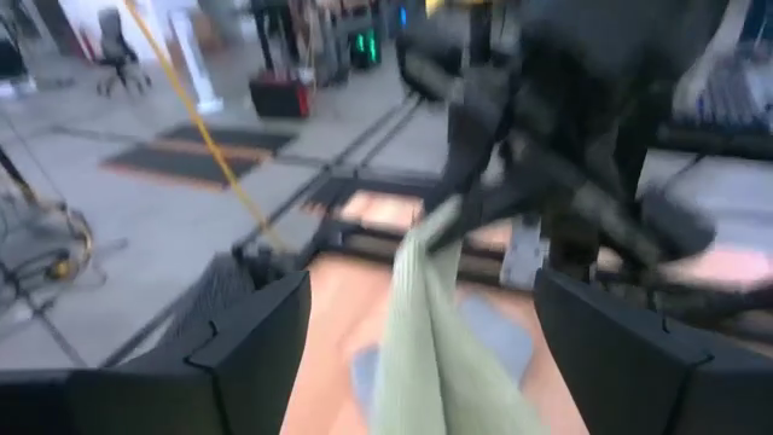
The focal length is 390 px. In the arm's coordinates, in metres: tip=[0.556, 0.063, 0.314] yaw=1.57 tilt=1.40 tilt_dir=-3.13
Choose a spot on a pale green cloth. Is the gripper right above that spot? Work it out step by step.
Pale green cloth: pixel (447, 390)
Spot straight below the gripper: (430, 416)
Offset right in the picture ≈ 0.008 m
Offset up in the picture ≈ 0.015 m
Picture right, in the arm's axes = (cos(yaw), sin(yaw)) = (cos(1.57), sin(1.57)) = (0.001, 1.000)
Picture up, in the arm's axes = (-sin(yaw), cos(yaw)) = (-1.000, 0.001)
Move = offset right × picture right + offset up × picture up = 0.008 × (0.001, 1.000) + 0.015 × (-1.000, 0.001) = (-0.015, 0.008) m
New position = tip + move = (0.556, 0.063) + (-0.015, 0.008) = (0.541, 0.071) m
Distance to move = √((-0.015)² + 0.008²) = 0.017 m
Lined up (within 0.02 m)? 0.017 < 0.02, so yes
